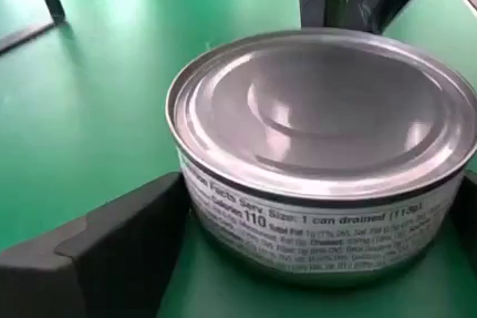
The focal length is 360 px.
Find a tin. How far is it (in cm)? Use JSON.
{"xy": [325, 145], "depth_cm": 7.8}
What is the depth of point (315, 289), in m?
0.09
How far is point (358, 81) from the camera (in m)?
0.09
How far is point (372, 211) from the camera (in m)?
0.07
